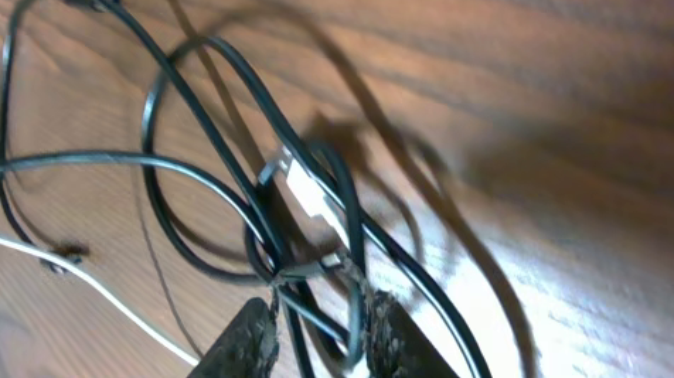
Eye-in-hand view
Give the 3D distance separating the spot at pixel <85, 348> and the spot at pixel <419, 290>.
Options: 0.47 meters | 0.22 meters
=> 0.22 meters
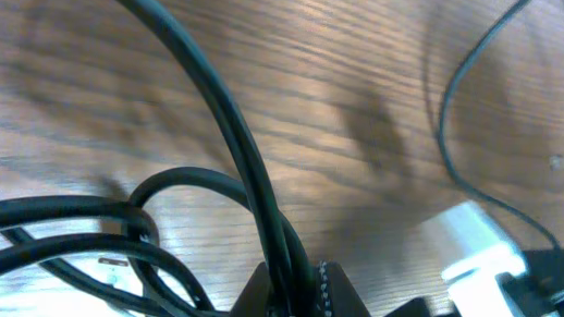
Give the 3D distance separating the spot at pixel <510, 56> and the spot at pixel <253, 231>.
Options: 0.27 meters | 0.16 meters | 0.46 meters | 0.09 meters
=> 0.27 meters
